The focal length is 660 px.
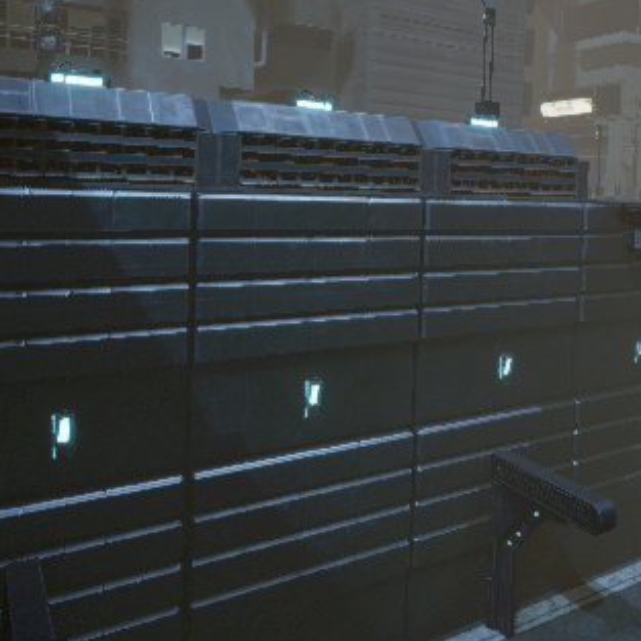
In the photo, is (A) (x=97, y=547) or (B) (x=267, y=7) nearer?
(A) (x=97, y=547)

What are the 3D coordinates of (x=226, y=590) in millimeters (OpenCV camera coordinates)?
(-2051, 5809, 15970)

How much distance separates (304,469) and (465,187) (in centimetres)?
839

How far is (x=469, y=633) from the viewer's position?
19.7 meters

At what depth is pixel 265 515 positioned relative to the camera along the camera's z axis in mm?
15922

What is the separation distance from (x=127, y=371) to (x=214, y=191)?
4128 millimetres

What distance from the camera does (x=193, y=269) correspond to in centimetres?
1418

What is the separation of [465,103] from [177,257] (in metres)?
21.2

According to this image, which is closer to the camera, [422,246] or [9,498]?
[9,498]

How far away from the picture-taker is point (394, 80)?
1098 inches

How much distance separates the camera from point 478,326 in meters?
18.0

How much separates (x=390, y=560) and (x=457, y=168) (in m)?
10.3

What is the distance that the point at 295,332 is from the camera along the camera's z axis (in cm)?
1536

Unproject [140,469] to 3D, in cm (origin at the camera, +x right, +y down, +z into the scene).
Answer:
(-371, 294, 1451)

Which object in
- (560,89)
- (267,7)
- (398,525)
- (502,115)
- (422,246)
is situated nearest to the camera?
(422,246)

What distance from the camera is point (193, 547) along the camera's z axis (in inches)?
599

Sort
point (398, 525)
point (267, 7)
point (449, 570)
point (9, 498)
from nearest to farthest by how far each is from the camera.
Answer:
point (9, 498), point (398, 525), point (449, 570), point (267, 7)

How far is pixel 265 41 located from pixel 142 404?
18.2 meters

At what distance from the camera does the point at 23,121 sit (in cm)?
1230

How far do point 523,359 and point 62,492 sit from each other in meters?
12.4

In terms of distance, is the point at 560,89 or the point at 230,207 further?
the point at 560,89

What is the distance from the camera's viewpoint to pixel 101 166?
1323cm

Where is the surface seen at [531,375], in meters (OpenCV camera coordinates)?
(6.23, 1.48, 19.59)
